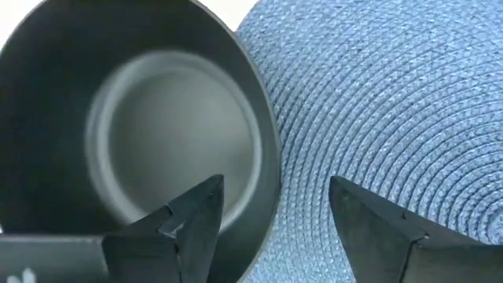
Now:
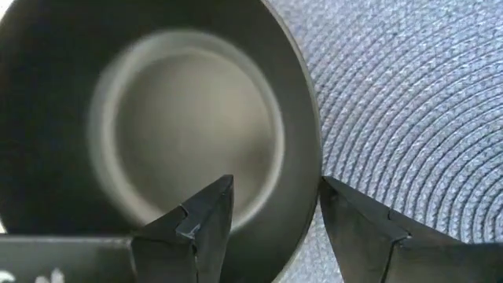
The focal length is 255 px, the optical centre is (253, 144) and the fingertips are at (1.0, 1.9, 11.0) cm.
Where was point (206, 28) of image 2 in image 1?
[191, 50]
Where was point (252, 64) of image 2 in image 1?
[230, 79]
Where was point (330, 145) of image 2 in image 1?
[305, 152]
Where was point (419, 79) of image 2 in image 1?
[383, 90]
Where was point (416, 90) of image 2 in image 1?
[380, 100]
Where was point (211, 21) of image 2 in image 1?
[195, 43]
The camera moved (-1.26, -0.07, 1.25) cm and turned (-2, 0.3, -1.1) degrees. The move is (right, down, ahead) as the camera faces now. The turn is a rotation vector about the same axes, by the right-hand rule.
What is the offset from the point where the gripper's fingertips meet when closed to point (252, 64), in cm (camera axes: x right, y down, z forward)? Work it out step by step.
Match in image 1: (230, 79)
Lens distortion: small
Corrected for the turn = (230, 79) rotated by (2, -0.3, 1.1) degrees = (230, 69)
Shift in x = 230 - 252 = -22 px
Pixels from centre = 230 - 253 = -23 px
Depth = (focal length * move right - pixels from centre * move ahead) / shift = (255 * (-1.26) - (-23) * 1.25) / (-22) = (-321.3 - (-28.75)) / (-22) = -292.55 / (-22) = 13.3 cm
Right of the camera = (x - centre x) * depth / focal length = (252 - 253) * 13.3 / 255 = -0.1 cm
Down from the camera = (y - centre y) * depth / focal length = (64 - 144) * 13.3 / 255 = -4.2 cm
Offset = (right, down, depth) - fingertips = (-0.1, -4.2, 13.3) - (1.0, 1.9, 11.0) = (-1.1, -6.1, 2.3) cm
Between the fingers? no
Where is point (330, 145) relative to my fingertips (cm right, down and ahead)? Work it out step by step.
Match in image 1: (305, 152)
Lens distortion: small
Corrected for the turn = (305, 152) rotated by (2, -0.3, 1.1) degrees = (304, 144)
Shift in x = 304 - 330 = -26 px
Pixels from centre = 304 - 253 = 51 px
Depth = (focal length * move right - pixels from centre * move ahead) / shift = (255 * (-1.26) - 51 * 1.25) / (-26) = (-321.3 - 63.75) / (-26) = -385.05 / (-26) = 14.8 cm
Right of the camera = (x - centre x) * depth / focal length = (330 - 253) * 14.8 / 255 = 4.5 cm
Down from the camera = (y - centre y) * depth / focal length = (145 - 144) * 14.8 / 255 = 0.1 cm
Offset = (right, down, depth) - fingertips = (4.5, 0.1, 14.8) - (1.0, 1.9, 11.0) = (3.5, -1.8, 3.8) cm
Between the fingers? no
